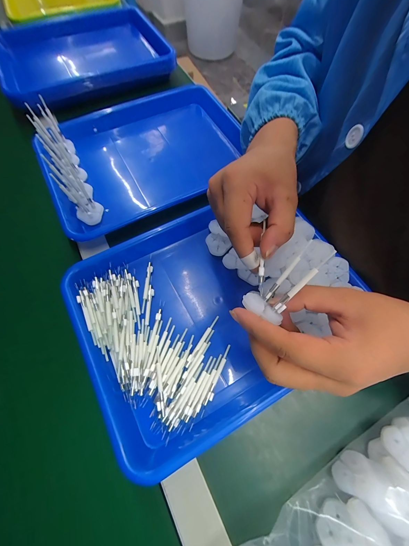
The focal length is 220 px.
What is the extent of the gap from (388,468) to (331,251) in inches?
8.94

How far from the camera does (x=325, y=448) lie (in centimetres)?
22.3

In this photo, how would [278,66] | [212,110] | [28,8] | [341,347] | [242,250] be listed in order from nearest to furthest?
[341,347] → [242,250] → [278,66] → [212,110] → [28,8]

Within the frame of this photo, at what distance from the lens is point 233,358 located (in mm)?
254

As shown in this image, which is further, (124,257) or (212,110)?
(212,110)

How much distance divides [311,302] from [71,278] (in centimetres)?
26.8

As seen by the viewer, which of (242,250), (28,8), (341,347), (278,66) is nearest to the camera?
(341,347)

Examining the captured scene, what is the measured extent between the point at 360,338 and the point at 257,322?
0.069m

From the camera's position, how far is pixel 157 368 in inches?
9.45

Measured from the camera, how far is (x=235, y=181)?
18.8 cm

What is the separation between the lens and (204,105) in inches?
17.92

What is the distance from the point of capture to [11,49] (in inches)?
17.97

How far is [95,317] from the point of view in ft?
0.818

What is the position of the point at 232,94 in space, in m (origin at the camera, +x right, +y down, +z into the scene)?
(0.247, -1.572, 1.971)

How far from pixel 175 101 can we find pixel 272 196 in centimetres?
36.9

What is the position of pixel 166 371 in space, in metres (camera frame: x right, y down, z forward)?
(-0.043, 0.112, 0.240)

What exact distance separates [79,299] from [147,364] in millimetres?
112

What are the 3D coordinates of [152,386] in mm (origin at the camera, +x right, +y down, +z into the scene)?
(-57, 123, 229)

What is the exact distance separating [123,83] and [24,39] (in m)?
0.261

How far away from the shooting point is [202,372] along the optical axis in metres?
0.243

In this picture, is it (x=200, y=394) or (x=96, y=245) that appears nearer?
(x=200, y=394)

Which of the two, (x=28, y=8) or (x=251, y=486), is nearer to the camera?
(x=251, y=486)

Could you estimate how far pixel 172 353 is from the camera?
0.250 m
